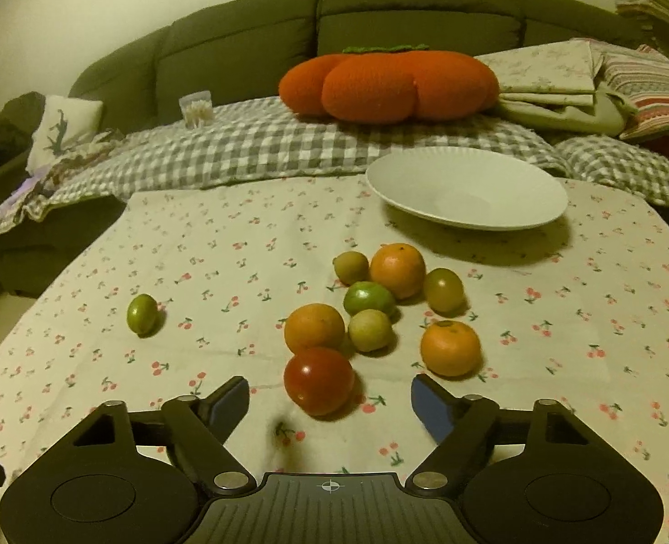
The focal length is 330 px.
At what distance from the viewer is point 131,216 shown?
471 mm

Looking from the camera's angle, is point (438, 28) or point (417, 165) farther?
point (438, 28)

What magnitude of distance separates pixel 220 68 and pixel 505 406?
1134 mm

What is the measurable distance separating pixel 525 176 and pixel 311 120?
32.8 cm

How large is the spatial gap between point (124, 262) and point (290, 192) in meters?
0.229

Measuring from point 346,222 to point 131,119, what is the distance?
112.0 cm

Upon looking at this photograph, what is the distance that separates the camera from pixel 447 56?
0.421m

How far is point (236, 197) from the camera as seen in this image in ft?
1.477

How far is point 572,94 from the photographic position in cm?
44.6

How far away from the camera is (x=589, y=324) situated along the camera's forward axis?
0.199m

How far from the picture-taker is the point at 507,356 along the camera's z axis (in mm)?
191

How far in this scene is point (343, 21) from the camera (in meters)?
0.812

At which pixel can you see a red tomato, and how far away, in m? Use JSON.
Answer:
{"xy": [319, 380], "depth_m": 0.168}

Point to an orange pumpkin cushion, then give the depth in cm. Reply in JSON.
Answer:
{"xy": [386, 86], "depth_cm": 39.8}

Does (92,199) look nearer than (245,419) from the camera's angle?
No

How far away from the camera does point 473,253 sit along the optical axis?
0.288 m

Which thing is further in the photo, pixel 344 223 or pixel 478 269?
pixel 344 223

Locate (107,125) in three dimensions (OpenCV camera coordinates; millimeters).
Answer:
(-849, -575, 988)

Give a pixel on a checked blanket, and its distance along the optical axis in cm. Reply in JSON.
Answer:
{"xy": [259, 145], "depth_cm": 47.7}

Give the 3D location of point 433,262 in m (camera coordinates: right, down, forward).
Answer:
(0.084, -0.008, 0.278)

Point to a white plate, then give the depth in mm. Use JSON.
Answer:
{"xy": [466, 187], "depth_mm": 378}

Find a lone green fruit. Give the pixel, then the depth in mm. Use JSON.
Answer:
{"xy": [141, 314], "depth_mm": 245}
